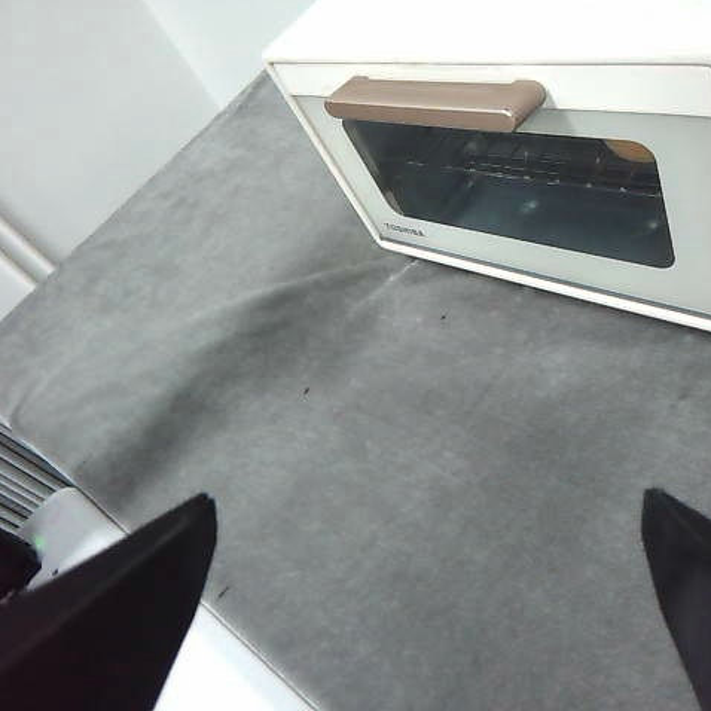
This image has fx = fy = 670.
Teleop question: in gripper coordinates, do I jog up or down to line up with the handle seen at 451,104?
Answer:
Up
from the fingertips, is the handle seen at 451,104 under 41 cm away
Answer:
Yes
